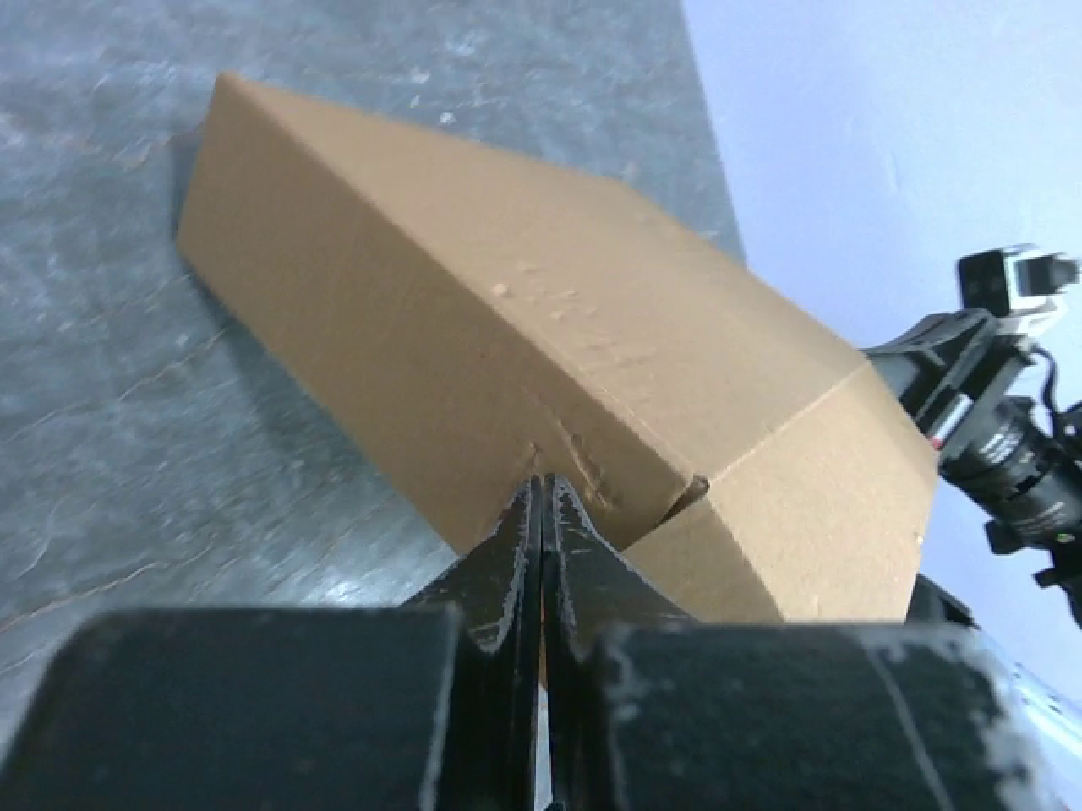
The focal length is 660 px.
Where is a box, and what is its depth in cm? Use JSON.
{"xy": [501, 320], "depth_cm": 15.2}
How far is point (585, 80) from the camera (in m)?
0.512
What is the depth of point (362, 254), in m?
0.173
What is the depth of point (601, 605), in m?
0.079
